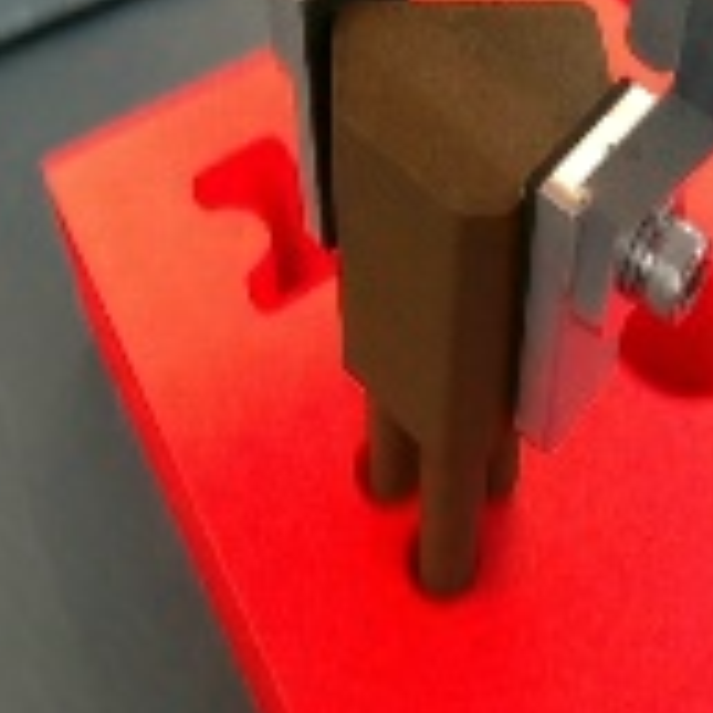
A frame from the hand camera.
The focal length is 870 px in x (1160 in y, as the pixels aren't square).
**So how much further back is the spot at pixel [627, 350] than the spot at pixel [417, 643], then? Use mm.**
60 mm.

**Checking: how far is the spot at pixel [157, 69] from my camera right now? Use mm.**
329 mm.

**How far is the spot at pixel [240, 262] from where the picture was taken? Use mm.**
212 mm.

